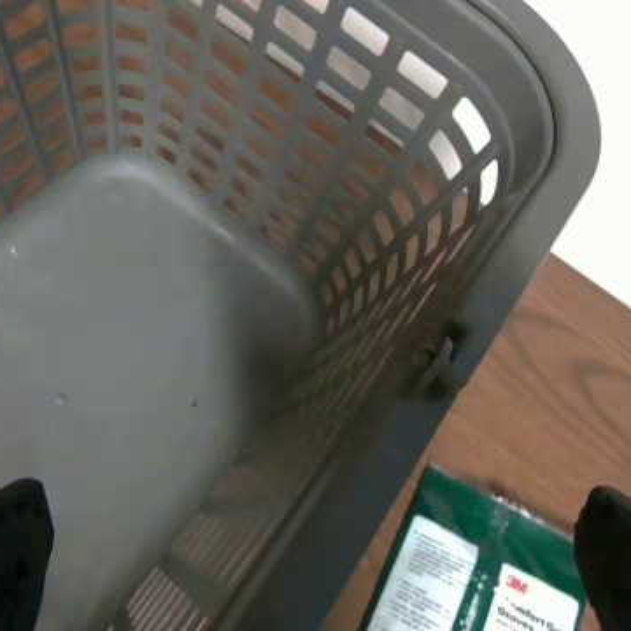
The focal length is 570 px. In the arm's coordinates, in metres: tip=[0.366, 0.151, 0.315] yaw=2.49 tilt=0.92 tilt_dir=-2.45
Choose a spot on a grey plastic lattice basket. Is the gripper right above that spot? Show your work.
Grey plastic lattice basket: pixel (149, 225)
Spot straight below the gripper: (179, 558)
Gap right in the image ≈ -0.050 m
Gap up in the image ≈ 0.245 m
Image right, in the arm's axes = (cos(yaw), sin(yaw)) = (cos(2.49), sin(2.49)) = (-0.795, 0.606)
Image up, in the arm's axes = (-sin(yaw), cos(yaw)) = (-0.606, -0.795)
Move = gap right × image right + gap up × image up = -0.050 × (-0.795, 0.606) + 0.245 × (-0.606, -0.795) = (-0.109, -0.225) m
Target = tip + move = (0.366, 0.151) + (-0.109, -0.225) = (0.257, -0.074) m
Length of the move = √((-0.109)² + (-0.225)²) = 0.250 m
Lined up (within 0.02 m)? 0.250 ≥ 0.02, so no
